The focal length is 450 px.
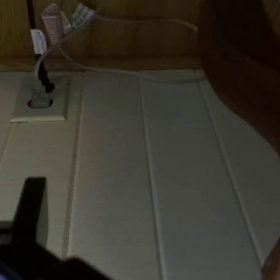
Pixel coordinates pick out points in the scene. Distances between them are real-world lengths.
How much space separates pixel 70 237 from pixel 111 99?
238 millimetres

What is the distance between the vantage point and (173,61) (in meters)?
0.661

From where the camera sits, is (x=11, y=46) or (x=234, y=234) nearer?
(x=234, y=234)

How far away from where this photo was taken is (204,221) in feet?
1.400

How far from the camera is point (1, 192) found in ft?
1.453

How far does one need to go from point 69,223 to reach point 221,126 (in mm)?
232

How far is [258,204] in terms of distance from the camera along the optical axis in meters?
0.449

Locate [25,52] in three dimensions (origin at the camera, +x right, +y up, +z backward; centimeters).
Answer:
(-16.8, 12.9, -64.5)

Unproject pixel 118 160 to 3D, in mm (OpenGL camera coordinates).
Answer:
(-24, -22, -492)

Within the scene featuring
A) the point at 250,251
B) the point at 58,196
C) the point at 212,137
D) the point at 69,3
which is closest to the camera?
the point at 250,251

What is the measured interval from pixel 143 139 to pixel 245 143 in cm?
11.5

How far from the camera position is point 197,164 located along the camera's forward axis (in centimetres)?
49.3

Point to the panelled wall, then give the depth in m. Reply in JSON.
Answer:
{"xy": [111, 177], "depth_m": 0.469}

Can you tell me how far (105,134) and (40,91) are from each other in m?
0.105

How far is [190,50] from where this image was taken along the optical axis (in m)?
0.661

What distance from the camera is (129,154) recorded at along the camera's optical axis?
501 millimetres

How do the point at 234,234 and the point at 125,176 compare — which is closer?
the point at 234,234
